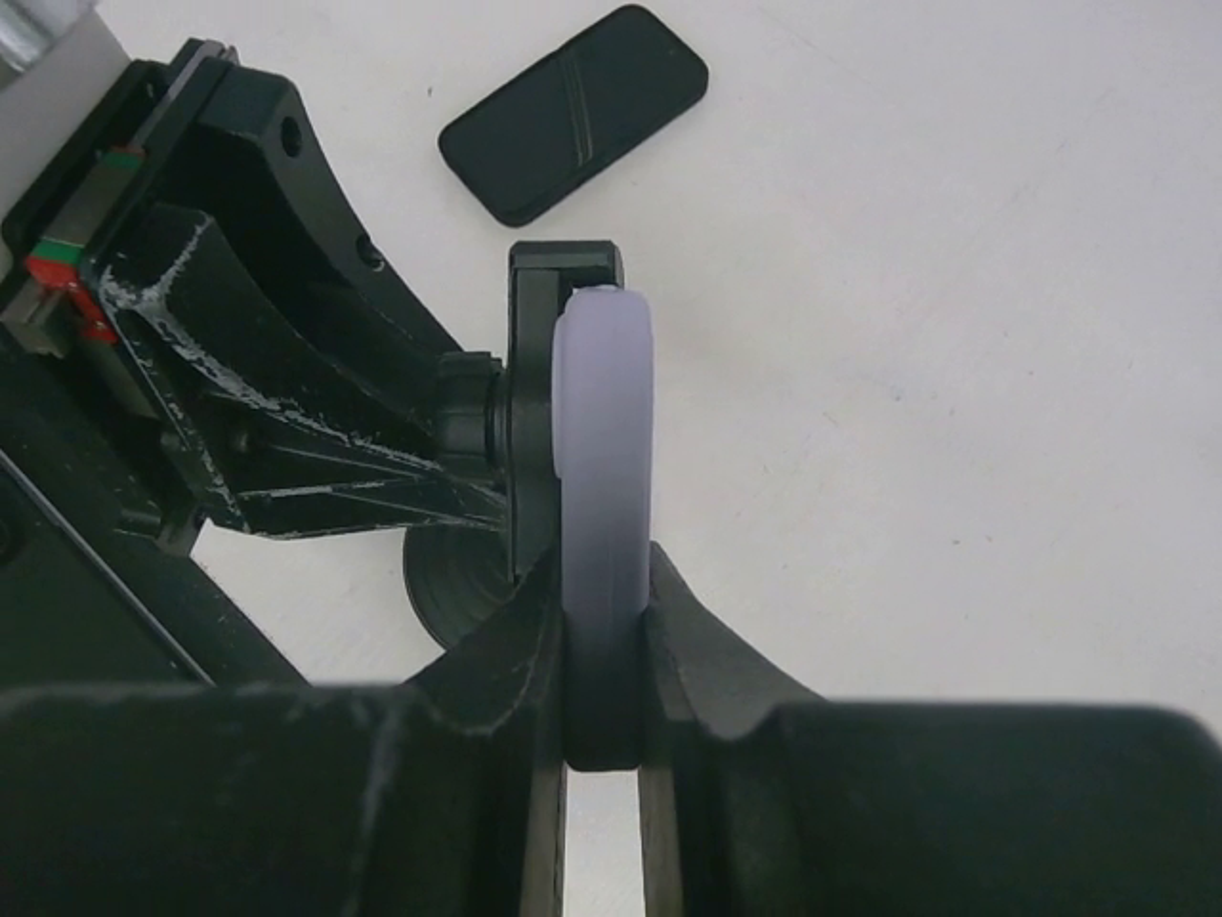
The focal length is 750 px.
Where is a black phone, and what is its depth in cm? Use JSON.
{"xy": [625, 77], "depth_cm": 42.3}
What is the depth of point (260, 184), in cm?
15.5
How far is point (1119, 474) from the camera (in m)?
0.37
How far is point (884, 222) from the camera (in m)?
0.41
